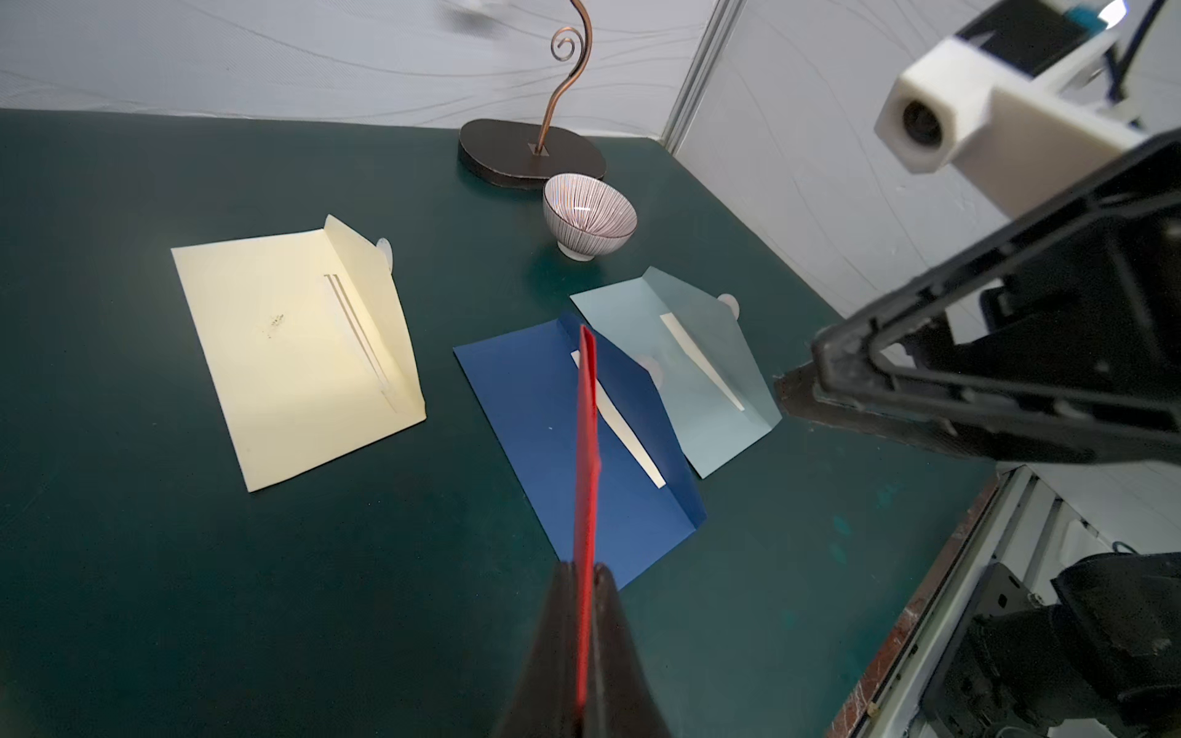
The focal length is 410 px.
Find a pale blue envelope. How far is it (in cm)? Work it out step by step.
Position in the image: (684, 371)
Opposite edges: (638, 277), (756, 440)
Size in the image = sqrt((756 - 638)^2 + (440 - 277)^2) = 201 px
Real size: about 21.7 cm
Distance from the camera = focal length * real size / size in the image = 410 * 21.7 / 201 = 44.3 cm
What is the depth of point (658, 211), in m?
0.629
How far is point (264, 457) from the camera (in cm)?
26.1
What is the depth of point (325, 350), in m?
0.319
